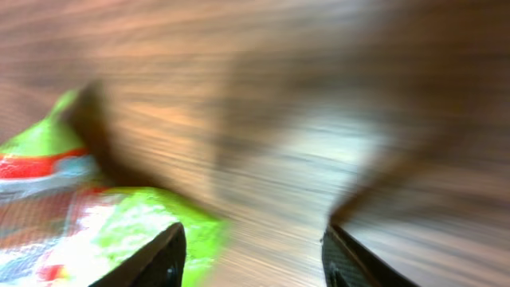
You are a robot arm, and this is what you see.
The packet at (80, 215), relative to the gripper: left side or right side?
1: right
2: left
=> 2
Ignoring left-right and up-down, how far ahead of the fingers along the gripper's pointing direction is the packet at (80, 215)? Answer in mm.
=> 18 mm.
